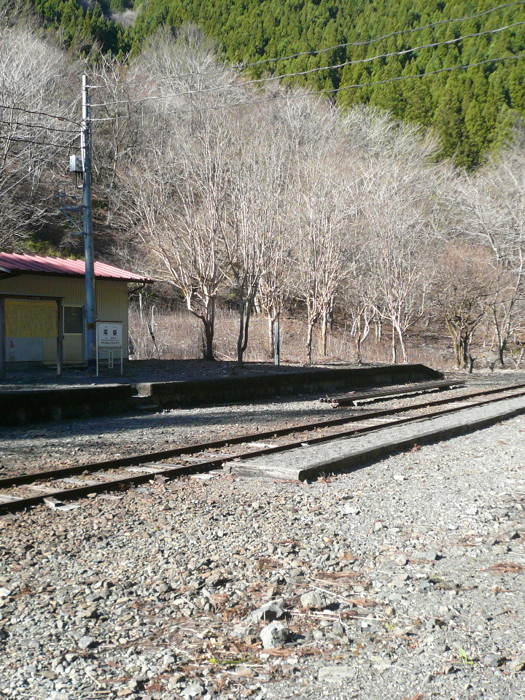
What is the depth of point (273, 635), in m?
4.09
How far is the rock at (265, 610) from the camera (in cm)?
439.8
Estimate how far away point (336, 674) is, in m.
3.72
